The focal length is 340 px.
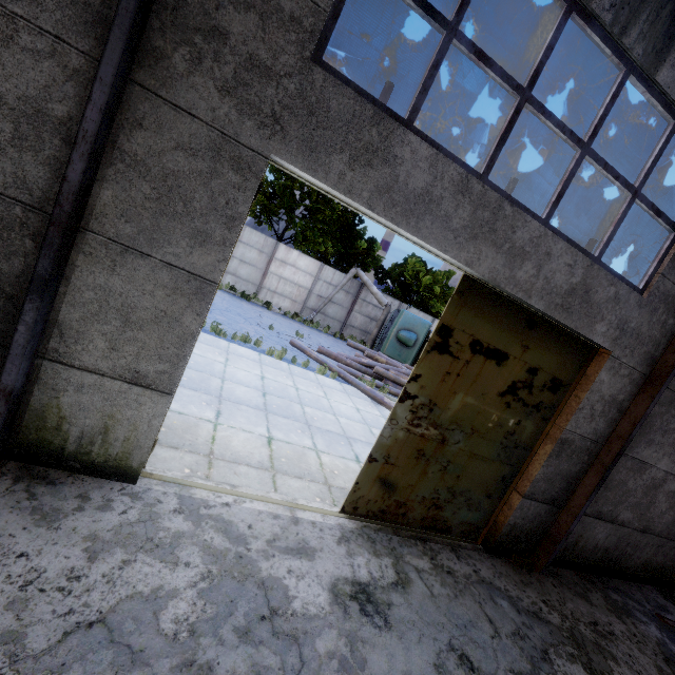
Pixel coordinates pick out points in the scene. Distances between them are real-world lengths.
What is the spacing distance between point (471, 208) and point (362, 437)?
5969 mm

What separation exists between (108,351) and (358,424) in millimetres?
6627

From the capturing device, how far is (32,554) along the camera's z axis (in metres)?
2.78

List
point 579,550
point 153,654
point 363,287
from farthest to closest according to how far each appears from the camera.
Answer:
point 363,287, point 579,550, point 153,654

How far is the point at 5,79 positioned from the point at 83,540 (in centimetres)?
391

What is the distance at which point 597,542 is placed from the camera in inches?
256

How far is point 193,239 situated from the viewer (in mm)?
3322

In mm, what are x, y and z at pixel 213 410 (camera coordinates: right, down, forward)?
(-2332, 1379, 6352)

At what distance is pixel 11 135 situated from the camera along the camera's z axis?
278 cm

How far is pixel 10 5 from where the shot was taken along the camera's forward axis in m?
2.57

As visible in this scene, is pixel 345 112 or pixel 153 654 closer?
pixel 153 654

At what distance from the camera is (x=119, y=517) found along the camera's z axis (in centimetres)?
342

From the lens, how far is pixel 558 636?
4652 mm

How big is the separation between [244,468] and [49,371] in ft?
9.38

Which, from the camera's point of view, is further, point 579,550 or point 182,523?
point 579,550

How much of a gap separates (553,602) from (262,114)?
780cm

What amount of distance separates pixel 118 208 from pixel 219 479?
11.7 feet

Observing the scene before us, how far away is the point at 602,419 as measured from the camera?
18.2 ft

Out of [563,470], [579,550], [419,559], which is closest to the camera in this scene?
[419,559]

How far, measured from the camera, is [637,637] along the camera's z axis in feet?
17.9

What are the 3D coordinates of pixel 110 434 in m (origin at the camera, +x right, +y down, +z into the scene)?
(-2.45, 1.04, 3.64)

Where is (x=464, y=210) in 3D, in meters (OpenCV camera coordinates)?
(1.49, -1.49, 3.95)
